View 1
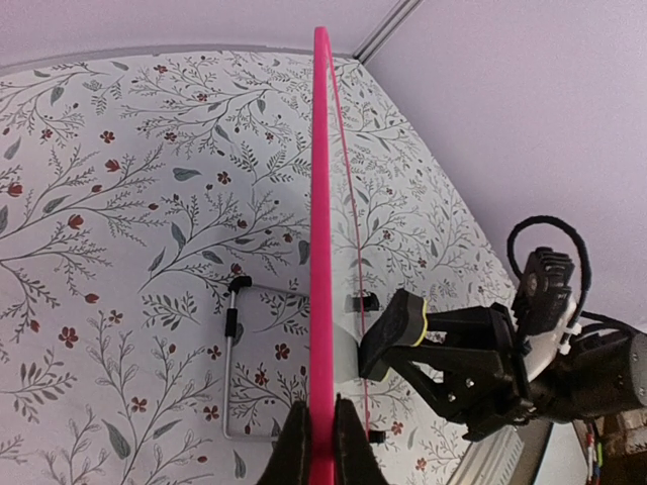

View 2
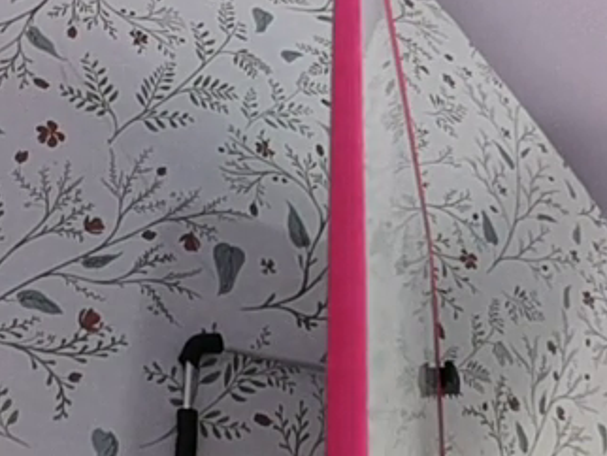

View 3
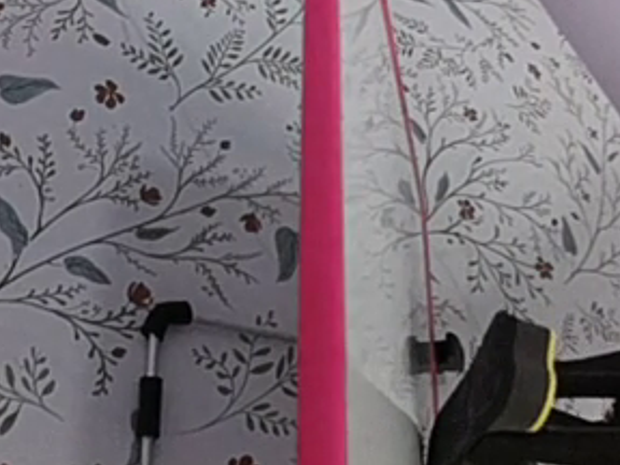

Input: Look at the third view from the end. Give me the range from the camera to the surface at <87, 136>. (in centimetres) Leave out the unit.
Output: 29.8
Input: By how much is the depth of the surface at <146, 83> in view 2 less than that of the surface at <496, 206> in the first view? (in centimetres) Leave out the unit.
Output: 29.4
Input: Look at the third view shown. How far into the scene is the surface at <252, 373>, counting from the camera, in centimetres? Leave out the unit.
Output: 34.2
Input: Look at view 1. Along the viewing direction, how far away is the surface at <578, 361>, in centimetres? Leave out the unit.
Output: 21.2
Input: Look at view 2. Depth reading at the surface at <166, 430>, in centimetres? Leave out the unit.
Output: 29.4
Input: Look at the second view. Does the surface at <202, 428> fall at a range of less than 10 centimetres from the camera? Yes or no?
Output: no
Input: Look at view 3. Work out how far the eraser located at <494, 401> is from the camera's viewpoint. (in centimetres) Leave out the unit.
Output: 20.6
